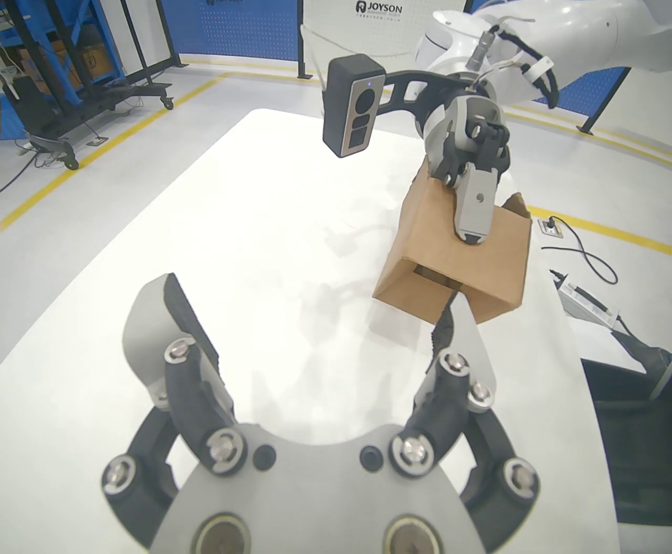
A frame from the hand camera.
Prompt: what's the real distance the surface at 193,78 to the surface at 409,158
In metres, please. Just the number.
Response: 3.143

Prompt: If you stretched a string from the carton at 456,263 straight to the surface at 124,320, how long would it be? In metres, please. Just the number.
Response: 0.314

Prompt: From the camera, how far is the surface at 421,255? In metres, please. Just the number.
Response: 0.162

